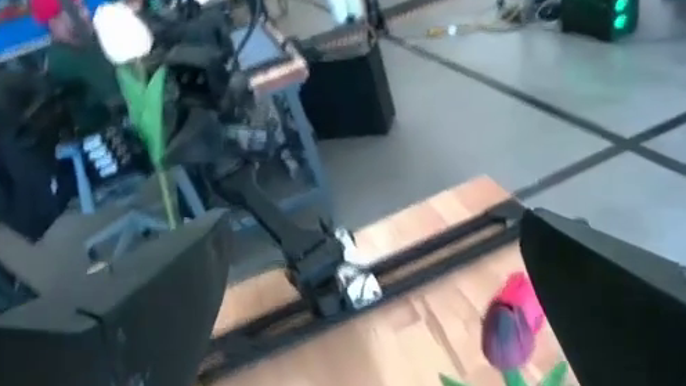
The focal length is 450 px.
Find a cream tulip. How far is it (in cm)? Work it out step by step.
Position in the image: (122, 31)
Edge pixels: (100, 40), (142, 23)
Span in the image = √((142 − 100)² + (40 − 23)²) = 45 px
Physical span ≈ 3.7 cm
Depth = focal length × physical span ÷ span in the image = 450 × 3.7 ÷ 45 = 37.0 cm
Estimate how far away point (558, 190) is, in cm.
200.3
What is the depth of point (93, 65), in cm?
185.0
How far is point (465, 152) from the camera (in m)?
2.434
